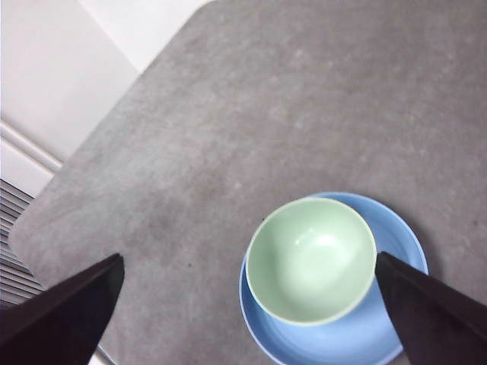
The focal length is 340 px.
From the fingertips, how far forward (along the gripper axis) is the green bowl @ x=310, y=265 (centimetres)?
approximately 23.2 cm
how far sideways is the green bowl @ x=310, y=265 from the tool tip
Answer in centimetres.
right: 7.0 cm
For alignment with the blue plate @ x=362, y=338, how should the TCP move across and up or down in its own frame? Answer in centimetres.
right: 11.0 cm; down: 19.4 cm
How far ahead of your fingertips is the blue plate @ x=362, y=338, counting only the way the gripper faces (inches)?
approximately 6.1 in
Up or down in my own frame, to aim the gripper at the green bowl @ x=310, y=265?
down
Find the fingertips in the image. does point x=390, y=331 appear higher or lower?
lower
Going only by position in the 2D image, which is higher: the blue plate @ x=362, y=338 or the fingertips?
the fingertips
